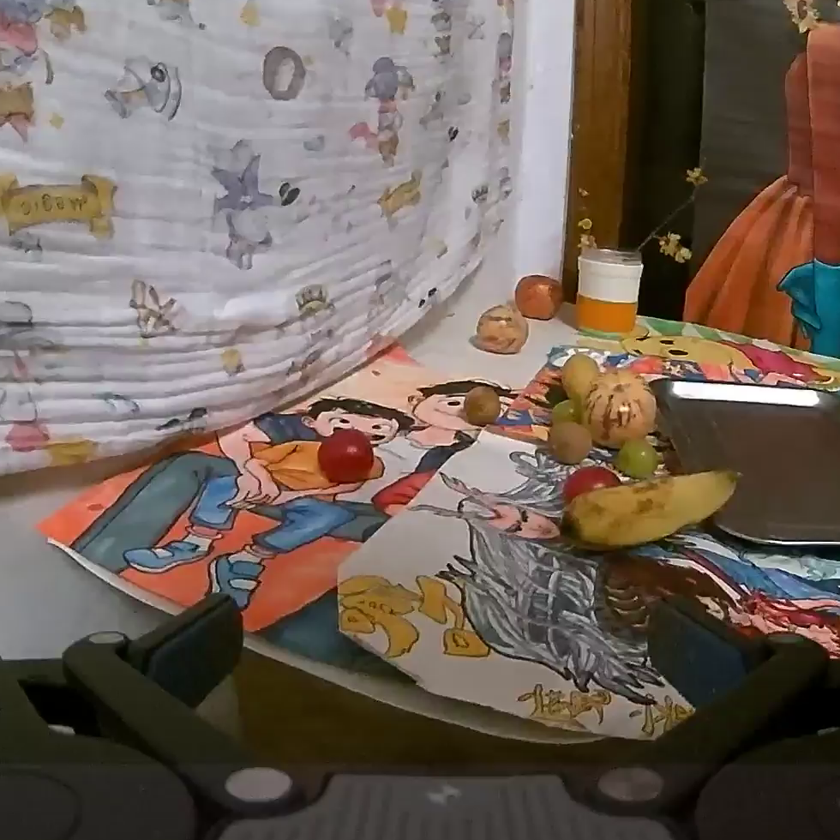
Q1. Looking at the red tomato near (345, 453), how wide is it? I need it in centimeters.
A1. Approximately 3.2 centimeters

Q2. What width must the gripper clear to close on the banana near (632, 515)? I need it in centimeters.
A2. Approximately 3.0 centimeters

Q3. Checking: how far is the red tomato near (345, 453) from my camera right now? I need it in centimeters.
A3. Approximately 35.4 centimeters

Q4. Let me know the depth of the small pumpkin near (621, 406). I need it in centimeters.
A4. Approximately 40.6 centimeters

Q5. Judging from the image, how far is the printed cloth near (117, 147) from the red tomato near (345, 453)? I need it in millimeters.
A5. Approximately 205 millimeters

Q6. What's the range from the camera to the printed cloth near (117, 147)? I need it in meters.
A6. Approximately 0.245 meters

